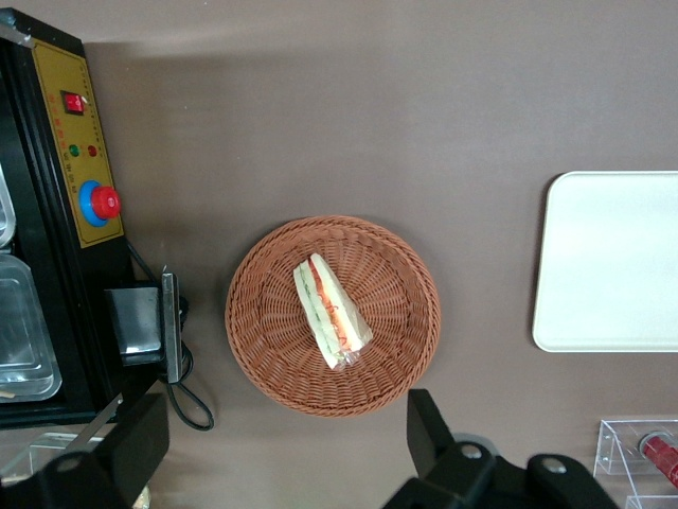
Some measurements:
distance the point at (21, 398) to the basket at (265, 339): 30.9 centimeters
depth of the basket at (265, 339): 60.8 centimeters
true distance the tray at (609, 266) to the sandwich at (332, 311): 40.7 centimeters
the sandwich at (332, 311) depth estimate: 51.4 centimeters
